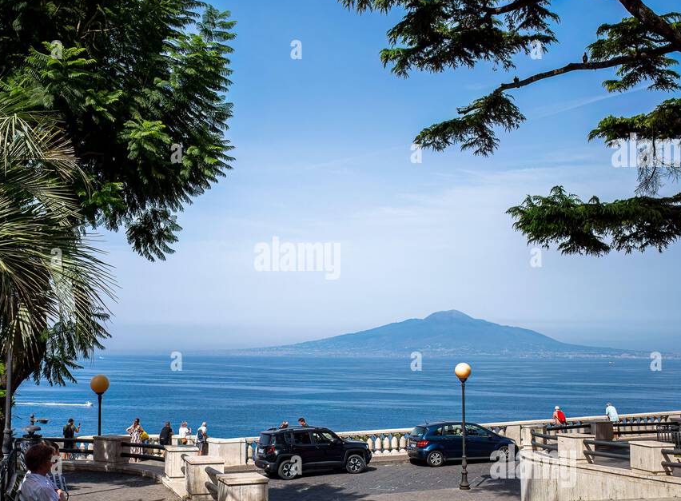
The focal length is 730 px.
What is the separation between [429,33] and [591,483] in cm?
1264

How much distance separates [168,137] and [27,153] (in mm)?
10209

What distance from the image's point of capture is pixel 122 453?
74.2 ft

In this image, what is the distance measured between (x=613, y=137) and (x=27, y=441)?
20209 mm

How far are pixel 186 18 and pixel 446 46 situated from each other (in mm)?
7320

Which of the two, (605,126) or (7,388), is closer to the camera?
(7,388)

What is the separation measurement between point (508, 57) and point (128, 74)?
1094 cm

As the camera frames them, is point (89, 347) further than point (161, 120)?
No

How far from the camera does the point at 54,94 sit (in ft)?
54.7

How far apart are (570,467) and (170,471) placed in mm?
10154

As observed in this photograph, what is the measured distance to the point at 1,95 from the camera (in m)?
8.55

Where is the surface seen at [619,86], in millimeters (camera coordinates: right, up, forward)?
(9010, 5268, 24703)

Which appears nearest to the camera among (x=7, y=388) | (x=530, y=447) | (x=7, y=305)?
(x=7, y=305)

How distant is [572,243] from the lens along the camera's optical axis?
2351 cm

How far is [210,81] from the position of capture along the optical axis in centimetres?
1982

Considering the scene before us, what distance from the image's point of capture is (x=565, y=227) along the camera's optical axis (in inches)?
892

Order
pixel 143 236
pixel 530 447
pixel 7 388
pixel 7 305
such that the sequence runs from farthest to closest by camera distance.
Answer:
pixel 530 447
pixel 143 236
pixel 7 388
pixel 7 305

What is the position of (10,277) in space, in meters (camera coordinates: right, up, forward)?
(-3.10, -0.25, 6.71)

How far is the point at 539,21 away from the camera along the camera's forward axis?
22.0m

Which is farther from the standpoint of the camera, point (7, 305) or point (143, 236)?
point (143, 236)

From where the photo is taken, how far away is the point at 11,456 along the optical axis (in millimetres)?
14190

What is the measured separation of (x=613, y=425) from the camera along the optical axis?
27.5m

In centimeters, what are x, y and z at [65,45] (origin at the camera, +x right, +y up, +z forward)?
(-691, 513, 1840)
